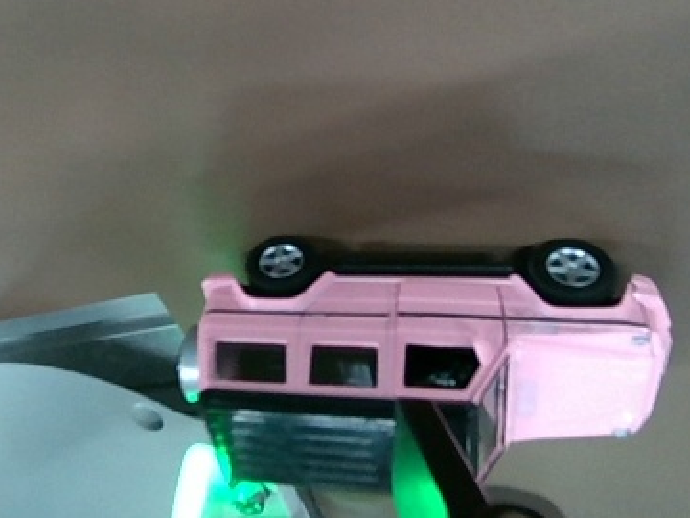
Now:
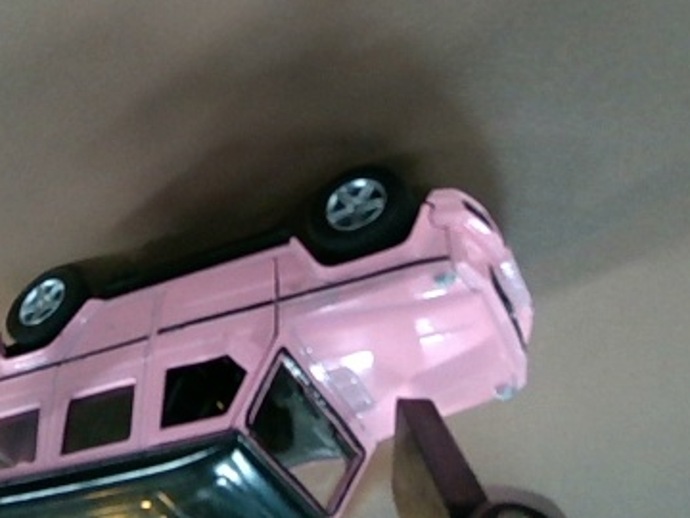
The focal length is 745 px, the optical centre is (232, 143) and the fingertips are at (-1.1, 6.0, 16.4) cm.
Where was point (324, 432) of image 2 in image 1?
[491, 423]
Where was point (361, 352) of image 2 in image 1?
[552, 373]
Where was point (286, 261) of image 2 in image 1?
[508, 291]
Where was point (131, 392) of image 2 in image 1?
[374, 353]
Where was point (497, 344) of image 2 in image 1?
[644, 397]
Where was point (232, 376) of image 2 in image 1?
[461, 364]
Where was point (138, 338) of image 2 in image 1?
[379, 314]
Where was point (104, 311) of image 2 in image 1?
[341, 284]
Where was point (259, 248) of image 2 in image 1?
[485, 274]
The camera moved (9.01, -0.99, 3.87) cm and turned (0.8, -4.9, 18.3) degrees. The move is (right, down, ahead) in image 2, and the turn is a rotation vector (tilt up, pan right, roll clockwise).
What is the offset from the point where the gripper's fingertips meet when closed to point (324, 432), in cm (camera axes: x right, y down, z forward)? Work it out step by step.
In image 1: (491, 423)
Lens distortion: small
Corrected for the turn = (491, 423) rotated by (-0.8, 4.9, -18.3) degrees = (646, 336)
Parallax in x = 646 - 324 = 322 px
Pixels from centre = 646 - 232 = 414 px
Depth = (focal length * move right - pixels from centre * move ahead) / parallax = (745 * 9.01 - 414 * 3.87) / 322 = (6712.45 - 1602.18) / 322 = 5110.27 / 322 = 15.9 cm
Right of the camera = (x - centre x) * depth / focal length = (324 - 232) * 15.9 / 745 = 2.0 cm
Down from the camera = (y - centre y) * depth / focal length = (432 - 143) * 15.9 / 745 = 6.2 cm
Offset = (right, down, depth) - fingertips = (2.0, 6.2, 15.9) - (-1.1, 6.0, 16.4) = (3.1, 0.2, -0.5) cm
Would the fingertips close on that exact spot? maybe
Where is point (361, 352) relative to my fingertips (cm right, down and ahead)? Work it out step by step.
In image 1: (552, 373)
Lens distortion: small
Corrected for the turn = (552, 373) rotated by (-0.8, 4.9, -18.3) degrees = (693, 267)
Parallax in x = 693 - 361 = 332 px
Pixels from centre = 693 - 232 = 461 px
Depth = (focal length * move right - pixels from centre * move ahead) / parallax = (745 * 9.01 - 461 * 3.87) / 332 = (6712.45 - 1784.07) / 332 = 4928.38 / 332 = 14.8 cm
Right of the camera = (x - centre x) * depth / focal length = (361 - 232) * 14.8 / 745 = 2.6 cm
Down from the camera = (y - centre y) * depth / focal length = (352 - 143) * 14.8 / 745 = 4.2 cm
Offset = (right, down, depth) - fingertips = (2.6, 4.2, 14.8) - (-1.1, 6.0, 16.4) = (3.7, -1.8, -1.6) cm
Would the fingertips close on that exact spot? no
